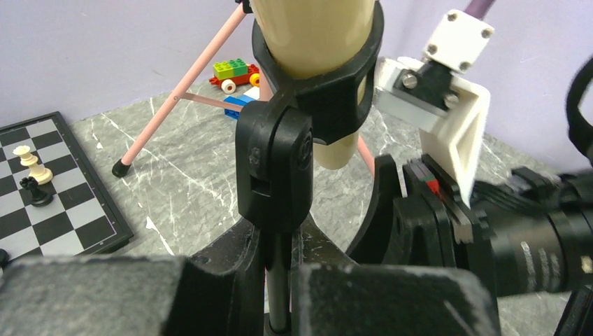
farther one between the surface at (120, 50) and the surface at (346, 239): The surface at (120, 50)
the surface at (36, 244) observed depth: 34.2 cm
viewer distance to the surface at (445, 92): 13.4 cm
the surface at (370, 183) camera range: 48.2 cm
